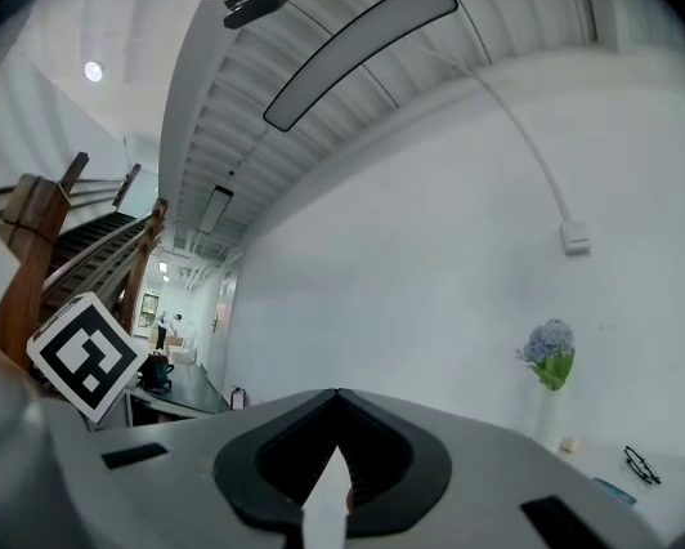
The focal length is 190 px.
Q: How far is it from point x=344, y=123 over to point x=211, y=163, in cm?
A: 142.4 cm.
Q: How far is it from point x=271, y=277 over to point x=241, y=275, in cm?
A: 99.9 cm.
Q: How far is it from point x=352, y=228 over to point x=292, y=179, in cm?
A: 130.1 cm.
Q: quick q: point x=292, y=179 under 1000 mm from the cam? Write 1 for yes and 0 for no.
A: 0
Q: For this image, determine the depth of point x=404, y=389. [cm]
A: 62.3 cm.
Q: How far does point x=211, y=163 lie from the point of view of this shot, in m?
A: 1.700 m.
